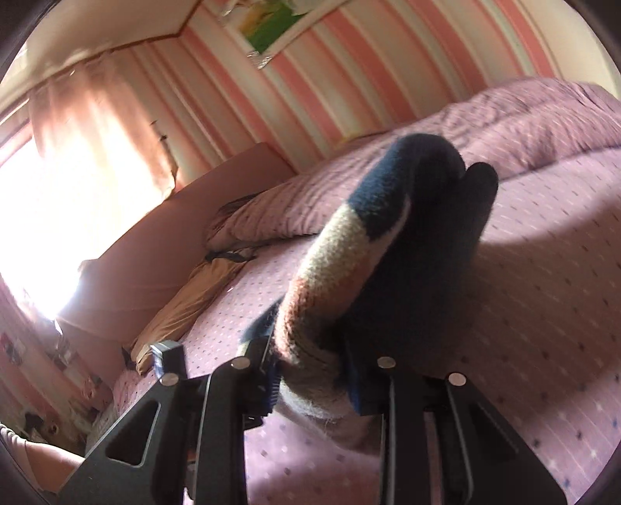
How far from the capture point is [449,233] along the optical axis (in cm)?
12.5

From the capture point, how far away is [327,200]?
73.1cm

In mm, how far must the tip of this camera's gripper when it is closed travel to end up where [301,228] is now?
713

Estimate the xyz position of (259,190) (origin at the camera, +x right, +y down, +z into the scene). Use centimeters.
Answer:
(-36.9, -46.2, 164.1)

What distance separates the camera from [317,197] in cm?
76.6

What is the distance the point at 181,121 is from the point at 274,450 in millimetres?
1944

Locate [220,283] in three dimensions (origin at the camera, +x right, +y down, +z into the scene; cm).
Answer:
(-39.7, 12.4, 98.8)

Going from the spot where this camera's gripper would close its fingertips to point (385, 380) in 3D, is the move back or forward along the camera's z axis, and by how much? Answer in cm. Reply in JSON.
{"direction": "back", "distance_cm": 6.4}

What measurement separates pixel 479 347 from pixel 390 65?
1.507 metres

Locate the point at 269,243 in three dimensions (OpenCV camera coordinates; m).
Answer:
(-0.187, -0.054, 1.077)

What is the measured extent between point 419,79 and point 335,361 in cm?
154.2

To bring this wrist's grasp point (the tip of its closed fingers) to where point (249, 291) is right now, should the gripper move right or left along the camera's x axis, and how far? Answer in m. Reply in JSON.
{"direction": "left", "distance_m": 0.209}

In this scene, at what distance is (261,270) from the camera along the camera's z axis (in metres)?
0.870

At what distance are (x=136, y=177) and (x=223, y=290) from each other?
934 mm

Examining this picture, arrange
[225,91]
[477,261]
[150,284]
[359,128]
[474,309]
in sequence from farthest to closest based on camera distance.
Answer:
1. [225,91]
2. [359,128]
3. [150,284]
4. [477,261]
5. [474,309]

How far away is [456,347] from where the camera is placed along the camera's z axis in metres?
0.236

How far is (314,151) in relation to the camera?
1.715 metres

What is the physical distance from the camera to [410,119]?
1212mm

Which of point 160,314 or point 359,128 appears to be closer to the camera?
point 160,314

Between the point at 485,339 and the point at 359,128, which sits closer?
the point at 485,339

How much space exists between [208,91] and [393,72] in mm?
1511

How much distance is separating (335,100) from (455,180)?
5.176 feet

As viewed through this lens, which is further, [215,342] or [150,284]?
[150,284]

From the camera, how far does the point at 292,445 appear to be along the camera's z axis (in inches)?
9.40

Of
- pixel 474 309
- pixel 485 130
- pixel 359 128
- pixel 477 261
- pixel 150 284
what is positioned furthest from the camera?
pixel 359 128

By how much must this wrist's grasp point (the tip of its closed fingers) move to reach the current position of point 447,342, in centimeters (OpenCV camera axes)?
(17.0, 7.3, 12.2)

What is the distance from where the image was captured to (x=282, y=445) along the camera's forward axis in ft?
0.802
